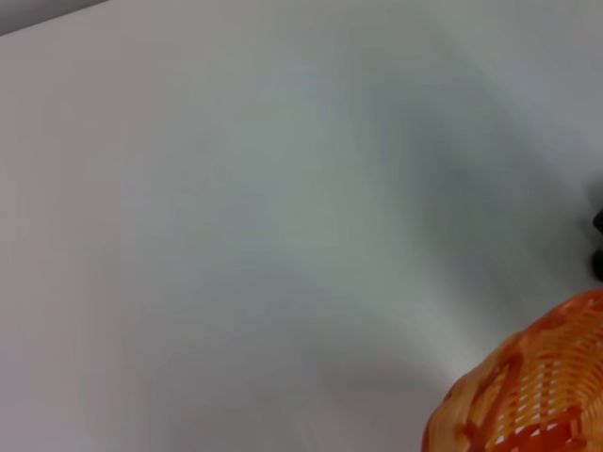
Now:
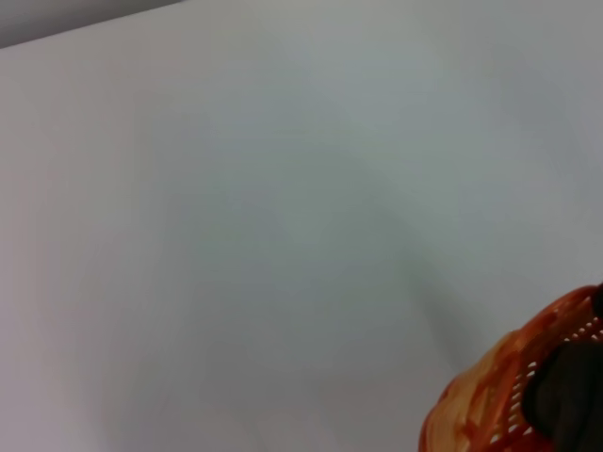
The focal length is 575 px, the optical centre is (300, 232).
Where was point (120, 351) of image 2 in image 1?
[128, 339]
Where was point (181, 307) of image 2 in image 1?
[183, 296]
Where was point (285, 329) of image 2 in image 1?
[281, 313]
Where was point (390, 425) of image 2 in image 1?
[383, 400]
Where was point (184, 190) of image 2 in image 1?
[182, 185]
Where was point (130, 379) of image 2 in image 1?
[138, 364]
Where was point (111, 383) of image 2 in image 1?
[121, 368]
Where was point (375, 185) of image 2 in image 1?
[365, 173]
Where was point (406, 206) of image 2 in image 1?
[395, 193]
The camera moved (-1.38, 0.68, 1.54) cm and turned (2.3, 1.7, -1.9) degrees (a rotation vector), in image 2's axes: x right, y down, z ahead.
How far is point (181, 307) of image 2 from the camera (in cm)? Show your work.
In image 1: (183, 296)
Lens distortion: small
Without the rotation = (183, 296) rotated by (-2.3, -1.7, 1.9) degrees = (162, 316)
Shift in x = 162 − 181 = -19 px
Pixels from centre = 162 − 300 = -138 px
Depth = (focal length × move right − pixels from centre × move ahead) / shift = (575 × (-1.38) − (-138) × 1.54) / (-19) = (-793.5 − (-212.52)) / (-19) = -580.98 / (-19) = 30.6 cm
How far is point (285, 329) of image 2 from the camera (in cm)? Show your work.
In image 1: (281, 313)
Lens distortion: small
Without the rotation = (281, 313) rotated by (-2.3, -1.7, 1.9) degrees = (261, 336)
Shift in x = 261 − 285 = -24 px
Pixels from centre = 261 − 300 = -39 px
Depth = (focal length × move right − pixels from centre × move ahead) / shift = (575 × (-1.38) − (-39) × 1.54) / (-24) = (-793.5 − (-60.06)) / (-24) = -733.44 / (-24) = 30.6 cm
